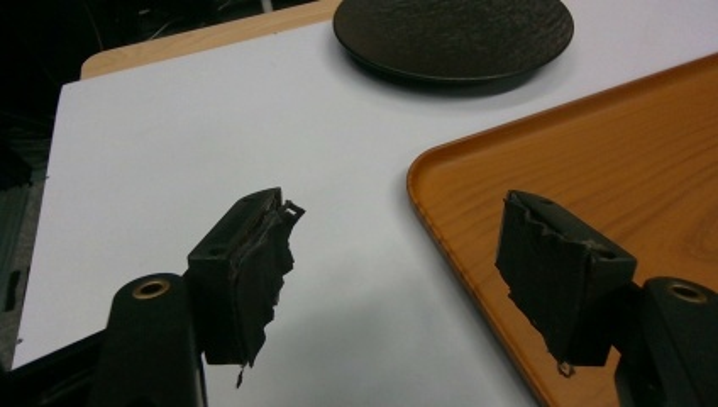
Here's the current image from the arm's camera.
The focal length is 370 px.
1. Quick one: depth of the spot at (578, 150)?
approx. 242 mm
2. The spot at (78, 99) — depth?
approx. 317 mm
3. Work out how far the spot at (222, 255) is from the camera's viewpoint.
approx. 70 mm
4. Which is the more distant of the spot at (334, 348) and the spot at (183, 148)?
the spot at (183, 148)
5. Give me the depth of the spot at (405, 72).
approx. 282 mm
6. what depth is the spot at (354, 267) at
approx. 203 mm
